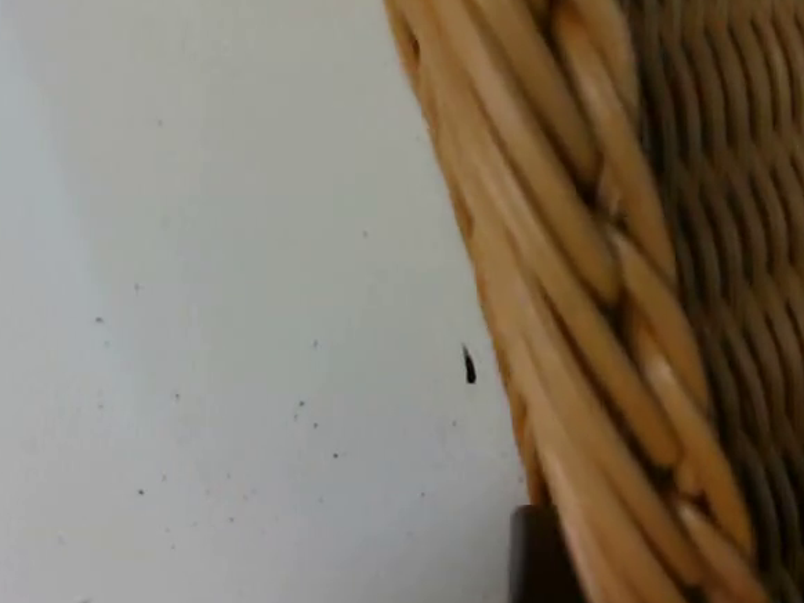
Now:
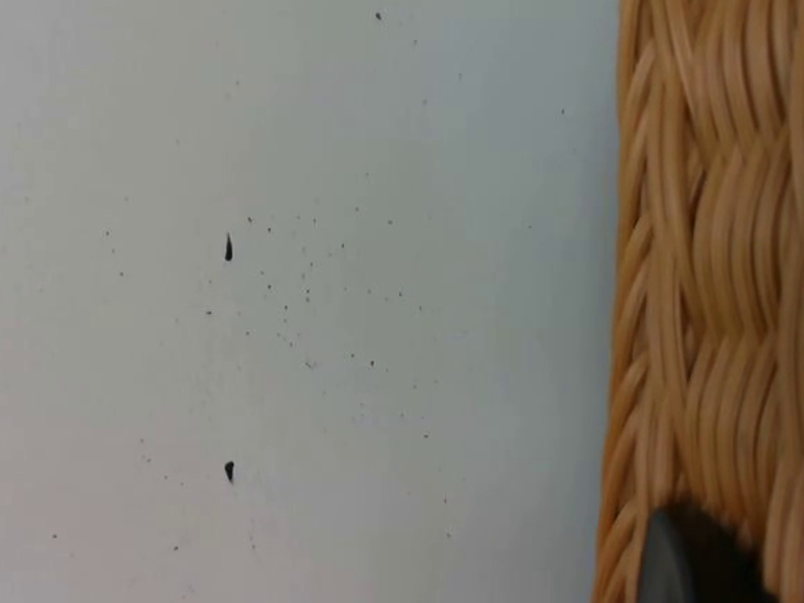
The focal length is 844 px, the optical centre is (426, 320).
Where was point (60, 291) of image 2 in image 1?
[259, 507]
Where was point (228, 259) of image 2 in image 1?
[471, 381]
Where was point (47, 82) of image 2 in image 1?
[162, 204]
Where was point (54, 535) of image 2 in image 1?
out of view
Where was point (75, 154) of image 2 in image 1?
[229, 299]
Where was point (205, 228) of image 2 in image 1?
[432, 346]
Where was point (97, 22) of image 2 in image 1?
[208, 87]
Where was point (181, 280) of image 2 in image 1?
[418, 432]
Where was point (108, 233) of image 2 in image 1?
[303, 399]
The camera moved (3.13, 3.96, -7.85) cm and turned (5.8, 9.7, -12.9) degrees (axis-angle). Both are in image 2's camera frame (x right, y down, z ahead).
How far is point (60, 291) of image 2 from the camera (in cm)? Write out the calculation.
Same point in image 1: (259, 507)
Lens distortion: small
With the camera's turn undone = (259, 507) rotated by (-5.8, -9.7, 12.9) degrees = (46, 549)
Disparity in y = 549 - 291 = 258 px
Pixels from centre = 549 - 320 = 229 px
Depth = (focal length · move down - pixels from centre · move ahead) / disparity = (844 · 3.96 - 229 · (-7.85)) / 258 = (3342.24 - (-1797.65)) / 258 = 5139.89 / 258 = 19.9 cm
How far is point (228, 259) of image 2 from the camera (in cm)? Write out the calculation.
Same point in image 1: (471, 381)
Lens distortion: small
With the camera's turn undone = (471, 381) rotated by (-5.8, -9.7, 12.9) degrees = (304, 460)
Disparity in y = 460 - 259 = 201 px
Pixels from centre = 460 - 320 = 140 px
Depth = (focal length · move down - pixels from centre · move ahead) / disparity = (844 · 3.96 - 140 · (-7.85)) / 201 = (3342.24 - (-1099)) / 201 = 4441.24 / 201 = 22.1 cm
